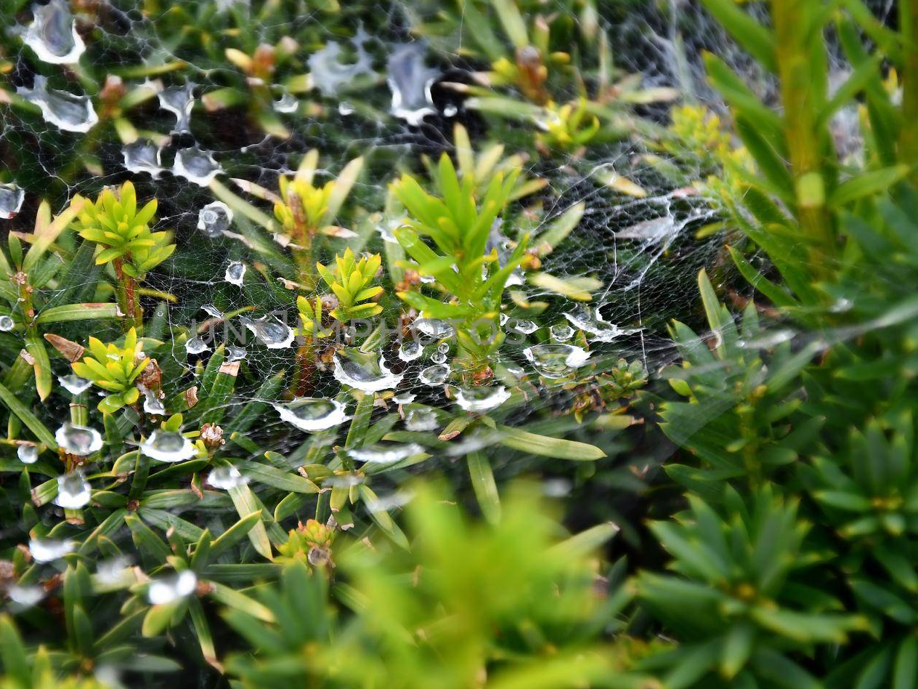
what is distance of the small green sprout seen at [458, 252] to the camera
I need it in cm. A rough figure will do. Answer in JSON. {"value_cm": 16}
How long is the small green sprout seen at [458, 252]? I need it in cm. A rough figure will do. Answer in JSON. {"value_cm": 4}
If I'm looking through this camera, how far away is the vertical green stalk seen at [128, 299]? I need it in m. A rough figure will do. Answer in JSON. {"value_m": 0.19}
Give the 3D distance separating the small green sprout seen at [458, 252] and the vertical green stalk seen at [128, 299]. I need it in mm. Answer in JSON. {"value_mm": 75}
